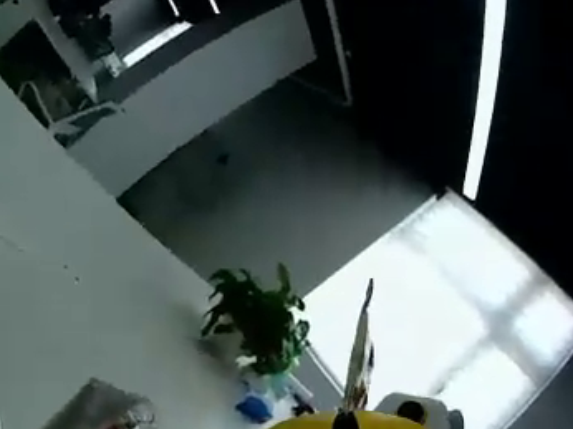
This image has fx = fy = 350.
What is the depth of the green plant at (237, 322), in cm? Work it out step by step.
True size ≈ 30.1 cm
Edges: (205, 325), (296, 317)
Size in pixels = √((296 − 205)² + (325 − 317)²) = 91 px
Depth = focal length × true size / size in pixels = 350 × 30.1 / 91 = 115.8 cm
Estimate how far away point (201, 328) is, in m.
1.14
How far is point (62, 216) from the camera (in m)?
0.64
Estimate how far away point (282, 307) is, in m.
1.14
